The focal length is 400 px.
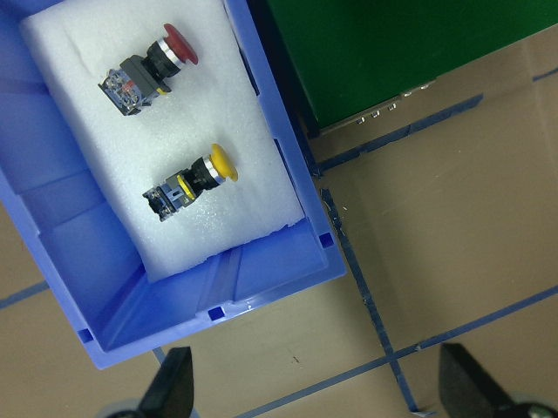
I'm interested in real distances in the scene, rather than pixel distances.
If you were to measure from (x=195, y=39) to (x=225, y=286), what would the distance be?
21.5cm

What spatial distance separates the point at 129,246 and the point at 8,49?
193mm

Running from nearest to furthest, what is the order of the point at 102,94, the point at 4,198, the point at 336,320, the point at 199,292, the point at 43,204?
the point at 4,198 < the point at 43,204 < the point at 199,292 < the point at 102,94 < the point at 336,320

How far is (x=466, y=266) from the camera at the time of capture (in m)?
0.448

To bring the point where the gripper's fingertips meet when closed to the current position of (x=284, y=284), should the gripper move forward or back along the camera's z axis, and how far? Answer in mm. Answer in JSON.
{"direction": "forward", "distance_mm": 135}

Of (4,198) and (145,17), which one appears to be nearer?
(4,198)

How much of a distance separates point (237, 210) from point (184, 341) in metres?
0.173

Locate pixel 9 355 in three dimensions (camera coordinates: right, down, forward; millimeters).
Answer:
(-301, 161, 445)

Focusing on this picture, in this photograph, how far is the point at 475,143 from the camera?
0.417 meters

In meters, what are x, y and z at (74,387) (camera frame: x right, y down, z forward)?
(-0.234, 0.200, 0.457)

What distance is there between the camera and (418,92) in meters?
0.402

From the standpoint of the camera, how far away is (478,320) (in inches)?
18.25

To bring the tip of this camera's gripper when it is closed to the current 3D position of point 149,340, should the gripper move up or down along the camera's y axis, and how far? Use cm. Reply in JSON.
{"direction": "down", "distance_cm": 4.0}

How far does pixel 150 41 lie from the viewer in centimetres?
35.3

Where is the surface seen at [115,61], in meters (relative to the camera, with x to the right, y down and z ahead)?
(-0.146, -0.132, 0.355)

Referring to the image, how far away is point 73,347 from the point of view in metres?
0.446

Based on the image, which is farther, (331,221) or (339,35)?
(331,221)

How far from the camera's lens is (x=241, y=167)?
1.245ft

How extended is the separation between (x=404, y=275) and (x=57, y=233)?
13.36 inches

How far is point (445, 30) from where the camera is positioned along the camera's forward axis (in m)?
0.320

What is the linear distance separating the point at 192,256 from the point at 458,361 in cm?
30.2

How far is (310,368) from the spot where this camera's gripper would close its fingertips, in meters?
0.332

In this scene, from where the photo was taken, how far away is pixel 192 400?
0.147 metres

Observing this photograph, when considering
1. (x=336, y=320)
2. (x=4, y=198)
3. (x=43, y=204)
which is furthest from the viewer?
(x=336, y=320)

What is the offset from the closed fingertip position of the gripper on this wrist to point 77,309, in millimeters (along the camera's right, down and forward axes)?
(-160, 14, 131)

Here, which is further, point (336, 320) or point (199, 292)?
point (336, 320)

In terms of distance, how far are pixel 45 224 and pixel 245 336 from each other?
24.6cm
